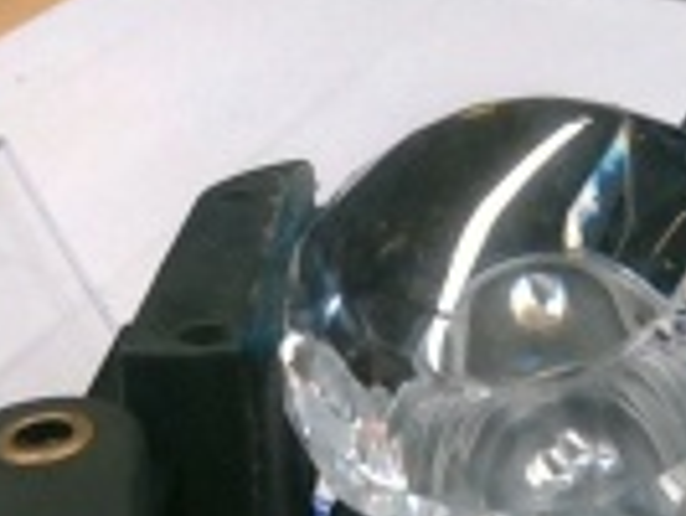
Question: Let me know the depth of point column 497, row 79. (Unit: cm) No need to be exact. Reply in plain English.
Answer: Estimated at 44 cm.

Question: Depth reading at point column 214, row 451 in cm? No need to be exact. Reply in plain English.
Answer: 8 cm from the camera.

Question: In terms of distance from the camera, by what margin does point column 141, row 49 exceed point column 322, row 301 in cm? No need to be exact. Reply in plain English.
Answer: Around 38 cm deeper.

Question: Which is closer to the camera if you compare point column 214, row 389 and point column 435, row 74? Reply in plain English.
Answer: Going with point column 214, row 389.

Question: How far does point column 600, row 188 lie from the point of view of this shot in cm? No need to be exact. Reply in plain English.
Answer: It's about 10 cm away.

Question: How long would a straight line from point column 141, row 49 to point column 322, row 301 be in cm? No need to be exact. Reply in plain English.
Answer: Roughly 40 cm.

